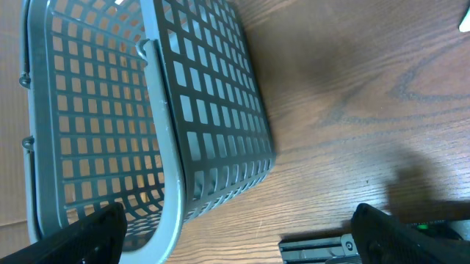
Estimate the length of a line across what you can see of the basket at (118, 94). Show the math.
Real size ≈ 31.2 cm
Edges: (31, 131), (269, 131)
Size in pixels = 269 - 31 = 238 px
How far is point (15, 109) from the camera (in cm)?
49.0
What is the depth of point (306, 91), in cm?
39.2
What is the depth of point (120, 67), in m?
0.423
